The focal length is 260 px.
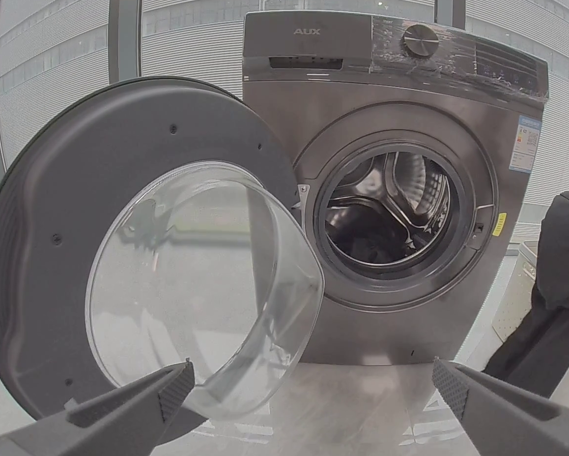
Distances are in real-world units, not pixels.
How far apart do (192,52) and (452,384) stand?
1409mm

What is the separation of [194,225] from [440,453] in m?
0.71

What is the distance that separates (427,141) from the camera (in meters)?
0.41

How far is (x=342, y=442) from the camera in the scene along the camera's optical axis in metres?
0.47

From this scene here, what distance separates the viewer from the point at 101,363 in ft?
0.60

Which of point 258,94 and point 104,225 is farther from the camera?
point 258,94

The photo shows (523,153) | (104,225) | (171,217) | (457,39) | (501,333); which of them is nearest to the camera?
(104,225)

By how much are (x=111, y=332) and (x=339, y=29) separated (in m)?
0.49

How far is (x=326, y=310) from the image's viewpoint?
0.58m

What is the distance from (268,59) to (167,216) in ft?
1.02

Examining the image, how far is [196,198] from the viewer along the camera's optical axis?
0.825 feet

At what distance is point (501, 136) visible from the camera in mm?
362

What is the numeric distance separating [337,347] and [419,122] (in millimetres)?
572

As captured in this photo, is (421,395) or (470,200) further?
(421,395)

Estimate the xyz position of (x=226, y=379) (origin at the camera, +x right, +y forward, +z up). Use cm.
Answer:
(-8.3, 32.0, -20.9)

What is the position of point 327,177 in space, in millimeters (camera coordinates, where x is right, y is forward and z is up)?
(78, 456, 93)

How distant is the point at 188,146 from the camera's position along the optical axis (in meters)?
0.23

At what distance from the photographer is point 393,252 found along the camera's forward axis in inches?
27.83

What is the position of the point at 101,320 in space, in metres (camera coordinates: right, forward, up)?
(-0.153, 0.181, -0.075)

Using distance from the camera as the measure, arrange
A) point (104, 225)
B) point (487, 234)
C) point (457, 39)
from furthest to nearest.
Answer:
point (487, 234) > point (457, 39) > point (104, 225)

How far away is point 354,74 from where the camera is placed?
0.37 metres

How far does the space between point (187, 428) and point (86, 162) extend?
13.48 inches

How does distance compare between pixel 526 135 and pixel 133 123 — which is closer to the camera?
pixel 133 123
